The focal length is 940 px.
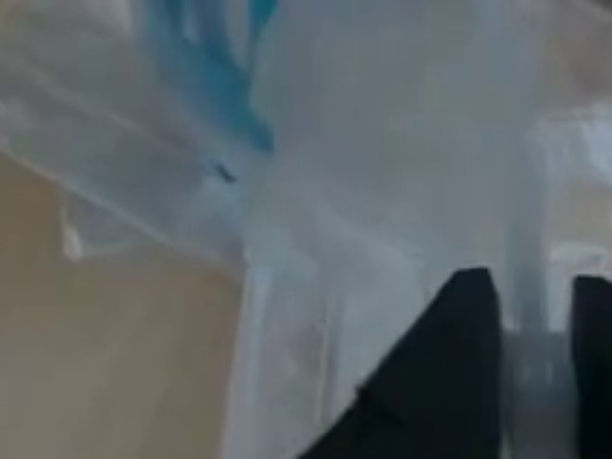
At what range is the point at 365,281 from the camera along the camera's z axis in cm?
22.3

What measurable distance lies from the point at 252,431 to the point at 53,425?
4.0 cm

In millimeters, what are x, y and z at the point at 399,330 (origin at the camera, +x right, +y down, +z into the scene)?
(22, 23, 221)

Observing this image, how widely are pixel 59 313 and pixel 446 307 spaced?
0.134 meters

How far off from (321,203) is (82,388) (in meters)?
0.065

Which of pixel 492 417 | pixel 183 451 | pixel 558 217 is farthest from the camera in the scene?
pixel 558 217

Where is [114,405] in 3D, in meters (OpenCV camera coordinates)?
(-0.038, 0.036, 0.205)

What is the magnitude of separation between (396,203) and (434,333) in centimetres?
13.8

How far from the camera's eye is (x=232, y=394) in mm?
211

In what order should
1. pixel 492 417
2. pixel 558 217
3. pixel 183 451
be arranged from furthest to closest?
pixel 558 217 > pixel 183 451 > pixel 492 417

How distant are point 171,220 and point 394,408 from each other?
0.154 m

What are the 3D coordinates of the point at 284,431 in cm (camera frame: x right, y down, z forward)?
(-0.4, 4.3, 21.1)

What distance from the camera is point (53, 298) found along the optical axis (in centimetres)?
20.9

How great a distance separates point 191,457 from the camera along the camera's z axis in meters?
0.205

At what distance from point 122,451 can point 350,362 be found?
0.052 meters

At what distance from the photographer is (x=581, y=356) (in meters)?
0.088

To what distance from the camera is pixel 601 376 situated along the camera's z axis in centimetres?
8.1

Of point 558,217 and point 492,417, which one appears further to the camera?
point 558,217

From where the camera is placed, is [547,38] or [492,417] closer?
[492,417]

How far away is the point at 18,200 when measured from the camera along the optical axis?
0.700ft

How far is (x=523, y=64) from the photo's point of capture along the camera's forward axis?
25.6cm

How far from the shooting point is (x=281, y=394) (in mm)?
213
